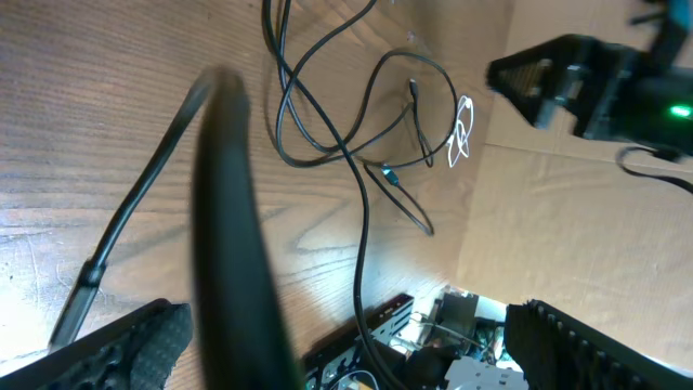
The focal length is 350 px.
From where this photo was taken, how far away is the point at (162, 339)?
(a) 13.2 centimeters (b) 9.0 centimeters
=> (b) 9.0 centimeters
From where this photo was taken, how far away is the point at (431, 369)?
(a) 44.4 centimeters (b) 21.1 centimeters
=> (a) 44.4 centimeters
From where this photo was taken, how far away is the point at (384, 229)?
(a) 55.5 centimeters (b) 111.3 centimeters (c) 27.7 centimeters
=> (a) 55.5 centimeters
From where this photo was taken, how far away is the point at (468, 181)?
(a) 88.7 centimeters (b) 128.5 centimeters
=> (a) 88.7 centimeters
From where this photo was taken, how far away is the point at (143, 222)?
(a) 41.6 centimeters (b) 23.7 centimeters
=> (b) 23.7 centimeters
